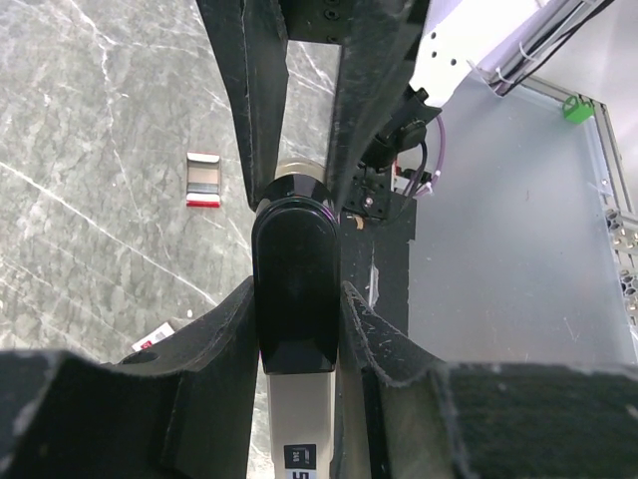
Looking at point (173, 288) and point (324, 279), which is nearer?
point (324, 279)

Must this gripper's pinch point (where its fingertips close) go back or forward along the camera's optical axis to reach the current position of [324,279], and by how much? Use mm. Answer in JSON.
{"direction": "back", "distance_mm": 27}

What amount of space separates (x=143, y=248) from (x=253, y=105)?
1.114 feet

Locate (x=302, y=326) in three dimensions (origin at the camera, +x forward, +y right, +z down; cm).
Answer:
(12.9, -0.5, 2.8)

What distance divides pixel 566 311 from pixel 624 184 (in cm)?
35.7

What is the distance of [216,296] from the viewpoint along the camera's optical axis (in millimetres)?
425

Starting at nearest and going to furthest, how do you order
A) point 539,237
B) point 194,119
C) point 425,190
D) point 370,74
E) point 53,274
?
point 370,74 < point 53,274 < point 194,119 < point 425,190 < point 539,237

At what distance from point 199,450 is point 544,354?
22.53 inches

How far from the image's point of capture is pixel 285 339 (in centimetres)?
13.1

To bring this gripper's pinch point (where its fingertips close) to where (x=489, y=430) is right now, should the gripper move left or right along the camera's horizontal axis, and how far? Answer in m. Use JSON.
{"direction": "right", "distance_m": 0.020}

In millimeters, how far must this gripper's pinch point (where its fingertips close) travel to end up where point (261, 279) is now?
31

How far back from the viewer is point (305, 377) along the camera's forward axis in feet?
0.466

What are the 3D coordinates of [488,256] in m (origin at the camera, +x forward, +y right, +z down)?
(0.563, 0.248, 0.022)

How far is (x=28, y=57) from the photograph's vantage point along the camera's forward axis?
0.467m

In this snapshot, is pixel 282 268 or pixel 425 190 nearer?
pixel 282 268

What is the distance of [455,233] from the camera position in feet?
1.835

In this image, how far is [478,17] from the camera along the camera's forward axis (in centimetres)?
37.3

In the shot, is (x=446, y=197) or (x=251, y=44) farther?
(x=446, y=197)

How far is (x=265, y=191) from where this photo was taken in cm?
12.9

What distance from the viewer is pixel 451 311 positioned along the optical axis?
1.660 ft

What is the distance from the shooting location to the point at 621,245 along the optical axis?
666 mm

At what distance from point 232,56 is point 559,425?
4.90 inches

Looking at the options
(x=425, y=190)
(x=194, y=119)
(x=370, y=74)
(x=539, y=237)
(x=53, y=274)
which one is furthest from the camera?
(x=539, y=237)

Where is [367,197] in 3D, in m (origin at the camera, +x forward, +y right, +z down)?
(0.524, 0.067, -0.060)

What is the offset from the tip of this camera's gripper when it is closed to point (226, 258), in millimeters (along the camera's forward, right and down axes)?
(296, -98, 2)

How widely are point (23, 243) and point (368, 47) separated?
0.417m

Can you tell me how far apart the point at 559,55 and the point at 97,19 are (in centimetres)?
81.6
